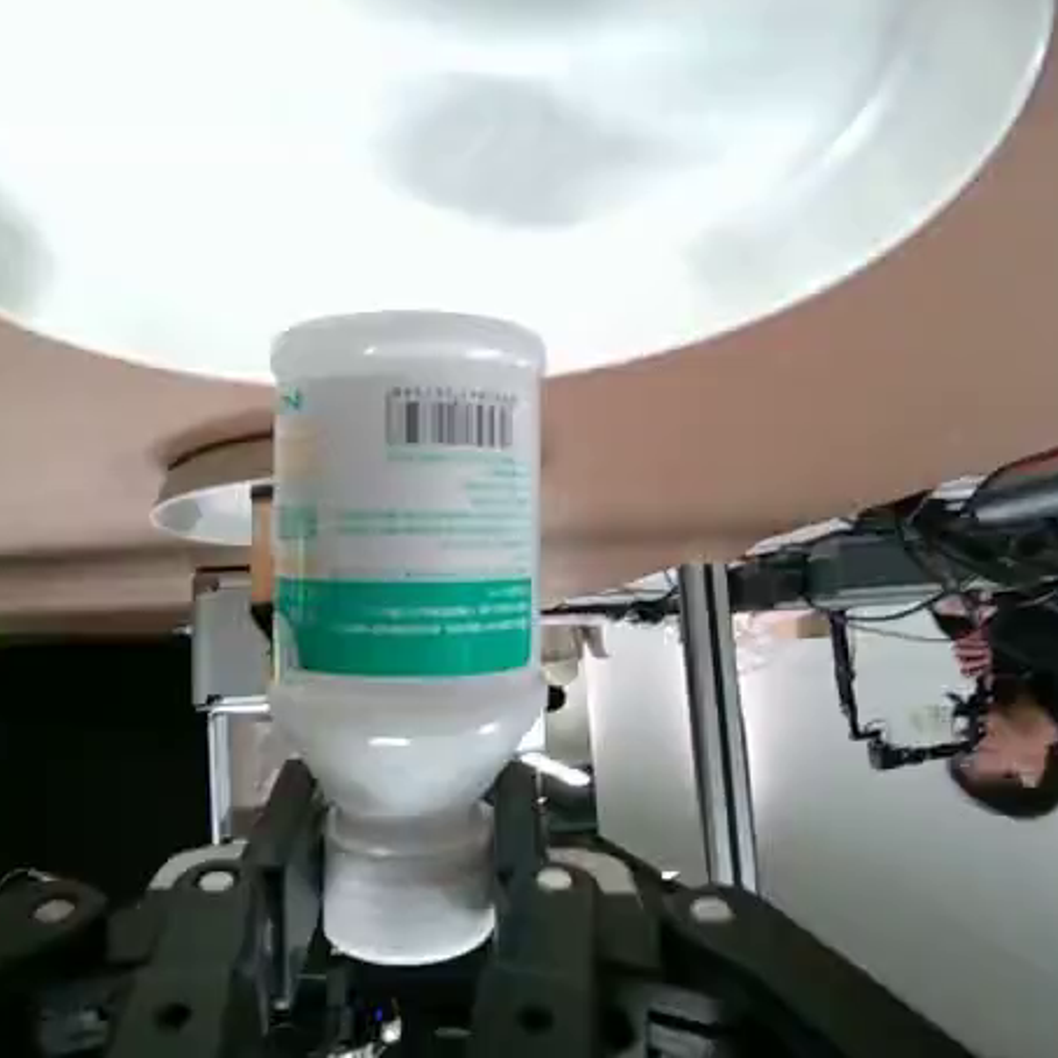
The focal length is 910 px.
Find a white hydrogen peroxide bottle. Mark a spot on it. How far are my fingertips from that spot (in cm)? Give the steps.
Where the fingertips would meet: at (413, 804), depth ≈ 15.6 cm
White hydrogen peroxide bottle: at (406, 690), depth ≈ 12.9 cm
Forward = object depth - fingertip depth = 12.9 - 15.6 = -2.7 cm
Right of the fingertips ≈ 0.1 cm
Down from the fingertips ≈ -2.5 cm
Total distance = √(forward² + right² + down²) = √((-2.7)² + 0.1² + (-2.5)²) = 3.7 cm
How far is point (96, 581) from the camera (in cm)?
80.7
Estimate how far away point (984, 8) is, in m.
0.12
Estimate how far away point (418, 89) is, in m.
0.15
